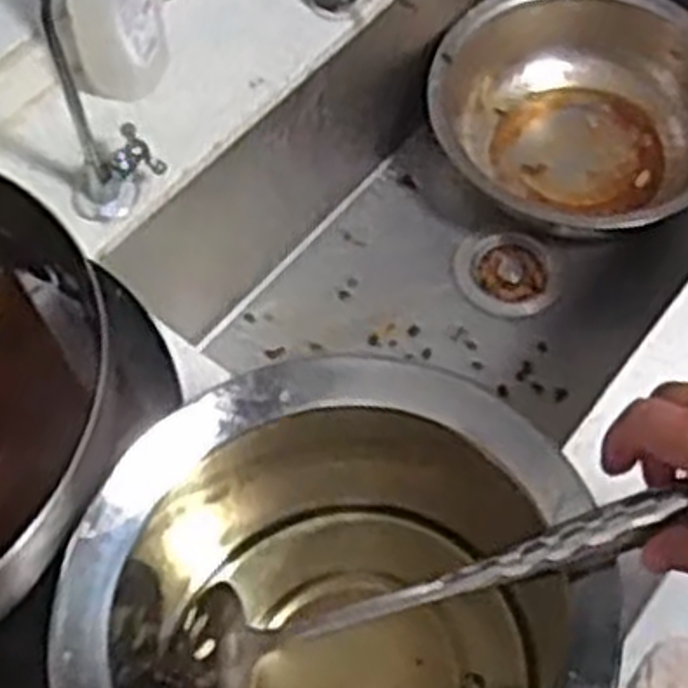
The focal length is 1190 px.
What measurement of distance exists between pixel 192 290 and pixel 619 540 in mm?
592

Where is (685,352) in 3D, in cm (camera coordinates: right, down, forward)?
(23.8, 0.6, 81.5)

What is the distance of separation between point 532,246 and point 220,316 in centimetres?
29.8

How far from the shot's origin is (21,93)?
0.922 meters

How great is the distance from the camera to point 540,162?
3.839ft

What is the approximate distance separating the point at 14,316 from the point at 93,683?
227mm

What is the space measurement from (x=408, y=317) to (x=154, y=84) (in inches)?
12.37

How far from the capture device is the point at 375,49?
3.710ft

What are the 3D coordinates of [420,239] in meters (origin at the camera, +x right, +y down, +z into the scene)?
(0.074, -0.101, 1.133)

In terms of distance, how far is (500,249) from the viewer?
3.688 feet

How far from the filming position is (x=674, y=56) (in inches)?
45.21

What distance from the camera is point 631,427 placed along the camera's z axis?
55.0cm

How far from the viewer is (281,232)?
1.116 m

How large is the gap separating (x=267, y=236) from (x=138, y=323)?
39.0 centimetres

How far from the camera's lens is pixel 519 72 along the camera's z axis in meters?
1.190

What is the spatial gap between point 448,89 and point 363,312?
0.239 m

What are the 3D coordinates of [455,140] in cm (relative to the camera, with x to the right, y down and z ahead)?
(10.9, -20.0, 115.2)

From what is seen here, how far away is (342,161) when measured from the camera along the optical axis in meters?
1.142
